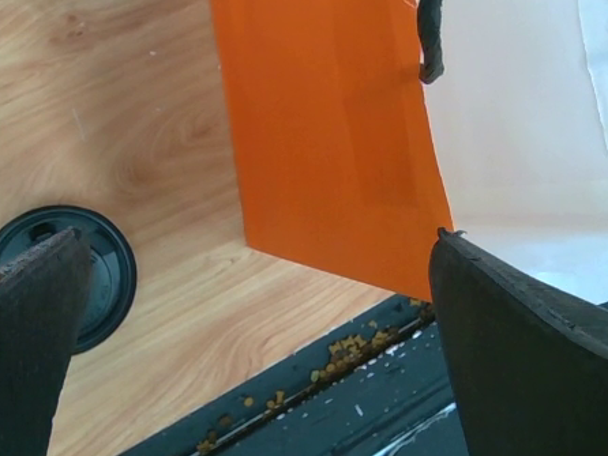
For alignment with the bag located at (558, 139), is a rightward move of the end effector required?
yes
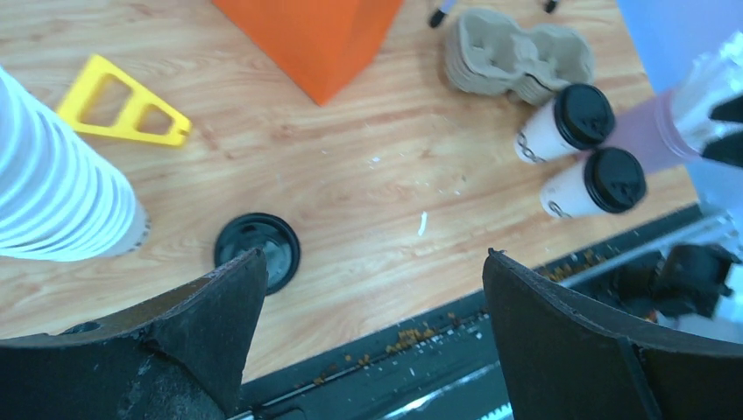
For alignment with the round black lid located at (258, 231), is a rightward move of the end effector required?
no
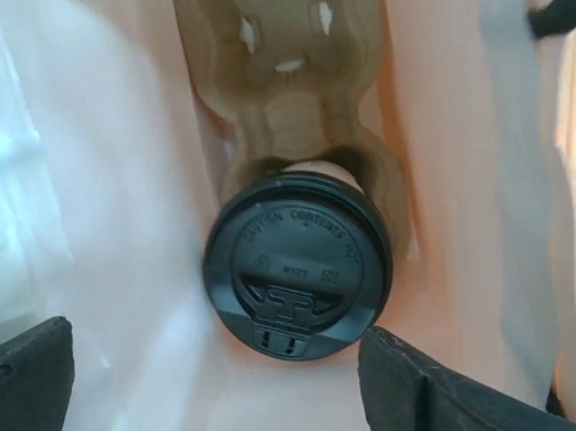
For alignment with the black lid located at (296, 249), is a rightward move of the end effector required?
yes
